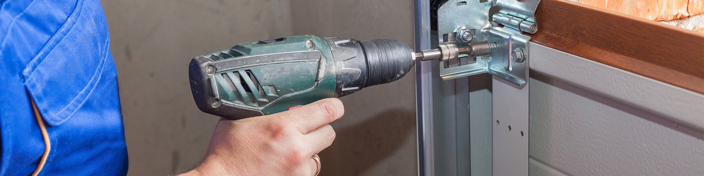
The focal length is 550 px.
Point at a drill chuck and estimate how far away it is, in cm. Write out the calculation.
Position in the image: (368, 62)
Opposite edges: (335, 66), (412, 57)
Span in pixels = sqrt((412 - 335)^2 + (66 - 57)^2) = 78 px
Actual span ≈ 7.1 cm
Distance from the camera = focal length * actual span / span in pixels = 550 * 7.1 / 78 = 50.1 cm
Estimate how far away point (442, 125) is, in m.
0.618
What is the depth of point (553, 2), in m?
0.477
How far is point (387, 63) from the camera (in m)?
0.505
